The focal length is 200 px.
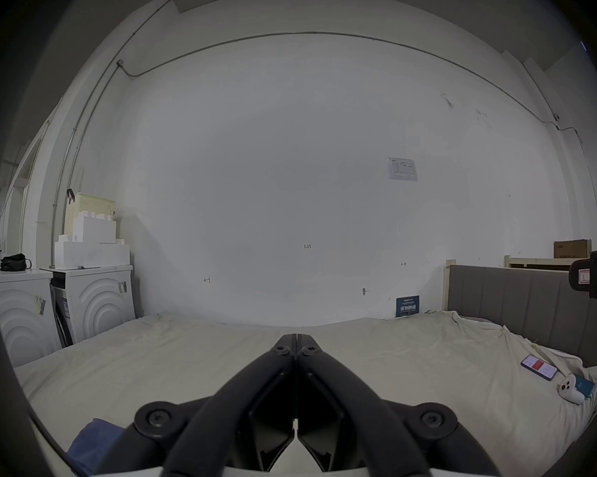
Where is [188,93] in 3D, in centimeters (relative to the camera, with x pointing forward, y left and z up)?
(130.8, 96.9, 131.9)

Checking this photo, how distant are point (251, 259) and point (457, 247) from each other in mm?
1437

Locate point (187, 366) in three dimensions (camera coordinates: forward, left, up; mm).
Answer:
(551, 403, -461)

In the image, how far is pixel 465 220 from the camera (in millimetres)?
1159

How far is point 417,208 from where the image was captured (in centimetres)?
117.9

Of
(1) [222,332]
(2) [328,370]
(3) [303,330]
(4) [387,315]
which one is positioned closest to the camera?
(2) [328,370]

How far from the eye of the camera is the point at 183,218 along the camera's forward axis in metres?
1.216

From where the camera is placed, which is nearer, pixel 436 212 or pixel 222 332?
pixel 222 332

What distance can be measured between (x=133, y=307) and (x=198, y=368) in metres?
0.944

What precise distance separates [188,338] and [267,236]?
0.727m

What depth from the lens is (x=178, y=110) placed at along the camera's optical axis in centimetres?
129.7

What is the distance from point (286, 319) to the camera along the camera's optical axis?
1140 millimetres

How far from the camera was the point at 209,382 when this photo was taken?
1.568 feet

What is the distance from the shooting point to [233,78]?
1.303 m

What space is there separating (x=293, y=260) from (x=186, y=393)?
887mm

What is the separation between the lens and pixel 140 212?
123.5cm

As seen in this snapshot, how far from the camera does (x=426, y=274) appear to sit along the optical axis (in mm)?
1141

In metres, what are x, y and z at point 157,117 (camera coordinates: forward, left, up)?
(1.303, 1.270, 1.127)

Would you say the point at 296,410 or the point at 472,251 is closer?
the point at 296,410

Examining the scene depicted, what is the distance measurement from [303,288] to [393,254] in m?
0.605

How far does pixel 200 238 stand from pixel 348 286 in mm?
989

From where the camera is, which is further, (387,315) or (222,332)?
(387,315)

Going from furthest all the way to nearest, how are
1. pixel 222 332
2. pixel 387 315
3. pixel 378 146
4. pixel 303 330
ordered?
pixel 378 146 > pixel 387 315 > pixel 303 330 > pixel 222 332
